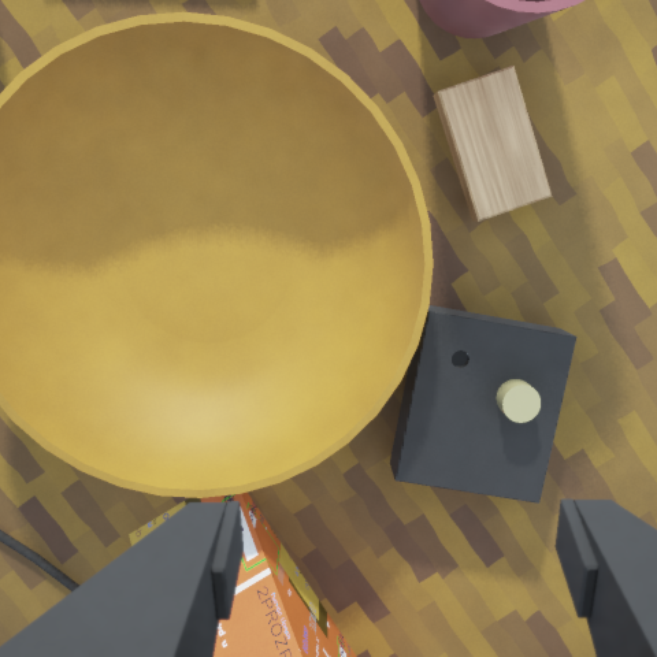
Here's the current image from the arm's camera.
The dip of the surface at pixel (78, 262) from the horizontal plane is 30 degrees.
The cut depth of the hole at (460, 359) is 0.4 centimetres.
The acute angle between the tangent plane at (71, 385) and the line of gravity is 42 degrees.
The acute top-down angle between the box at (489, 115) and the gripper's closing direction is 72 degrees.
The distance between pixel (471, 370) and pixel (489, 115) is 9.8 centimetres.
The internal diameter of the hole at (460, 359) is 0.7 centimetres.
